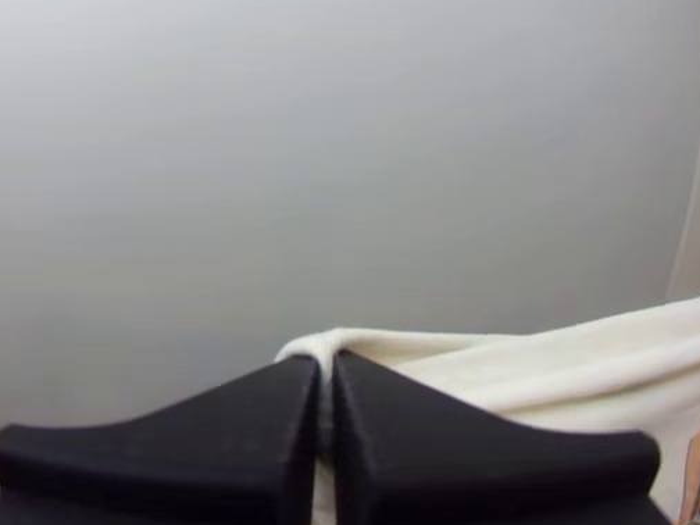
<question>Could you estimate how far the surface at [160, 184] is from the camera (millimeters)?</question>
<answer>approx. 568mm</answer>
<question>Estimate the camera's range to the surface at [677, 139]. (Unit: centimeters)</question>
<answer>approx. 74.2cm</answer>
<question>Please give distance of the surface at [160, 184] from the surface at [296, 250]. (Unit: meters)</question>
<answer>approx. 0.200m</answer>
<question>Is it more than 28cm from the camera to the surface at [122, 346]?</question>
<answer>yes</answer>
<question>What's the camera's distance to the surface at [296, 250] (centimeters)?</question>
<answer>approx. 63.8cm</answer>
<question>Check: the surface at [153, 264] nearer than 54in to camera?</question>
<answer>yes</answer>
